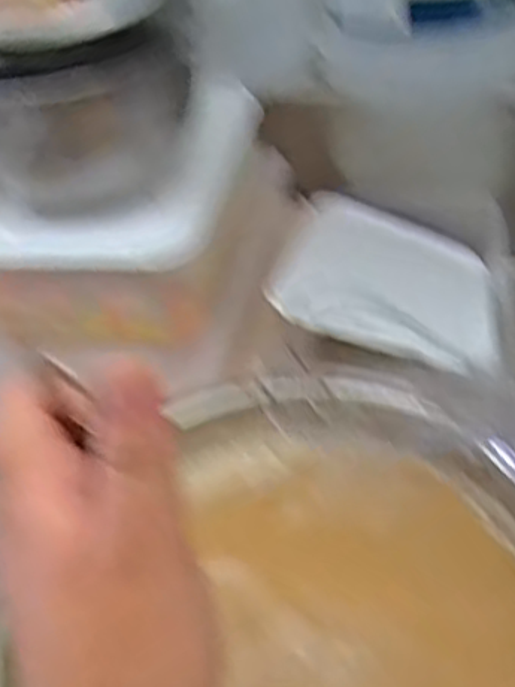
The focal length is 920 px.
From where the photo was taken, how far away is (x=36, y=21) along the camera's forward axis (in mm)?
447

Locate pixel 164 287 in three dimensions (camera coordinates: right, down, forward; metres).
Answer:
(-0.051, -0.031, 0.531)

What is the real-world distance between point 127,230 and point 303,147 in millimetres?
267

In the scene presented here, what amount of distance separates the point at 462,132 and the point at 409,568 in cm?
36.4

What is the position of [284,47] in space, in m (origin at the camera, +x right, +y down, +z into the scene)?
(0.021, -0.221, 0.695)

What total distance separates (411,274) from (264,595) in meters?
0.304

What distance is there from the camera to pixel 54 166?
519 mm

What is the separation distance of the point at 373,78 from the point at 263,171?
103 millimetres

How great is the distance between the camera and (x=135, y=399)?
0.774 ft

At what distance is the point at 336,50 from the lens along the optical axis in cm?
66.2

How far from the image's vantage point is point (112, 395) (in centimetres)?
23.6

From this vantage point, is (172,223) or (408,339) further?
(408,339)

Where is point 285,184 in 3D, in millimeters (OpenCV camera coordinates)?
(23, -120, 701)

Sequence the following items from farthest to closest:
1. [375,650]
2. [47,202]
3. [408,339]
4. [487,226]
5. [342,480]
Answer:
[487,226], [408,339], [47,202], [342,480], [375,650]

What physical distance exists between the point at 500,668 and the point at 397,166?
0.420m

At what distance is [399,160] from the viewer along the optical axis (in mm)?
711

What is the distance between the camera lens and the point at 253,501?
18.97 inches

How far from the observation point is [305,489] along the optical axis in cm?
47.8

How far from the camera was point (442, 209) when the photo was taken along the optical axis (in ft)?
2.375

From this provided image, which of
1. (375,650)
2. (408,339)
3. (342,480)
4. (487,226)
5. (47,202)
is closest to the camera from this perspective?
(375,650)

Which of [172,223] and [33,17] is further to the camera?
[172,223]

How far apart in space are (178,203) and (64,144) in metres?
0.071
